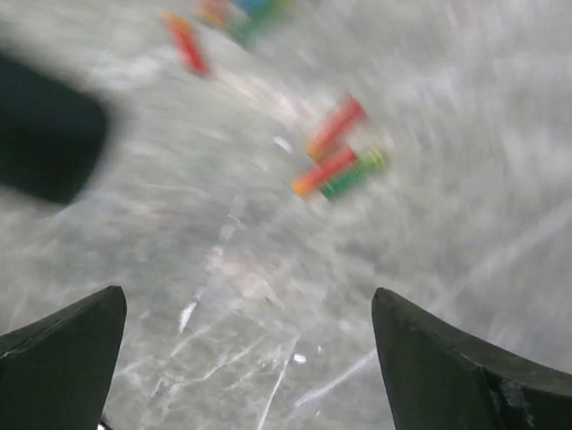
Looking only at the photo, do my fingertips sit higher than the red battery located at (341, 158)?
no

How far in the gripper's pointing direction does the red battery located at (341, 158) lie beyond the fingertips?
134 millimetres

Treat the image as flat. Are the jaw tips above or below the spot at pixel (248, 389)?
above

